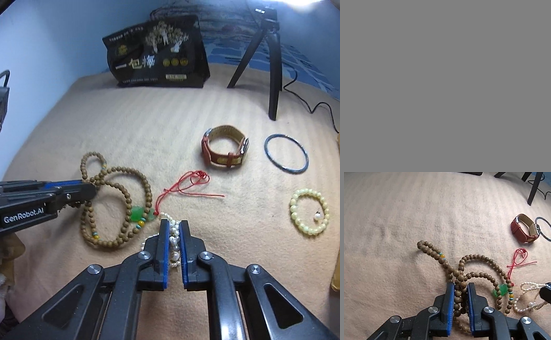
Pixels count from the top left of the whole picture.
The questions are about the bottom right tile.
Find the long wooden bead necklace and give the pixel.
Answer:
(480, 257)

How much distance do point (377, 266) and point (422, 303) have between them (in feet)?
0.256

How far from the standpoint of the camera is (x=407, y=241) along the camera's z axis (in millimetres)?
168

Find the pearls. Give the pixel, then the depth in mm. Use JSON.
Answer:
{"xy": [526, 302], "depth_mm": 153}

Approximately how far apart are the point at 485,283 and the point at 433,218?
4.87 inches

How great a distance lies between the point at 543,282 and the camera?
0.552 ft

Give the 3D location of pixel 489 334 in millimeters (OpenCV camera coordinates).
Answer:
(25, 50, 64)

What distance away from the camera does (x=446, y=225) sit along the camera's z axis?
18.6 cm

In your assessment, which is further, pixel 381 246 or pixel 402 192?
pixel 402 192

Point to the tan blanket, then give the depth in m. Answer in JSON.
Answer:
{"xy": [379, 228], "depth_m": 0.170}

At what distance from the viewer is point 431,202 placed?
20.0cm

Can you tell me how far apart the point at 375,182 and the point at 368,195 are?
46mm

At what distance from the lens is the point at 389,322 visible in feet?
0.221

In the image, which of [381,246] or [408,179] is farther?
[408,179]

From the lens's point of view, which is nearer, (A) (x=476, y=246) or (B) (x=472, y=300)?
(B) (x=472, y=300)

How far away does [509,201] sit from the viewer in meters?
0.236

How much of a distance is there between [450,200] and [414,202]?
64mm

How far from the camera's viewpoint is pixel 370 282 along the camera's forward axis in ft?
0.459

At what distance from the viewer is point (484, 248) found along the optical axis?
0.179 m

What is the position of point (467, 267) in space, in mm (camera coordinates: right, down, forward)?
(26, 16, 165)
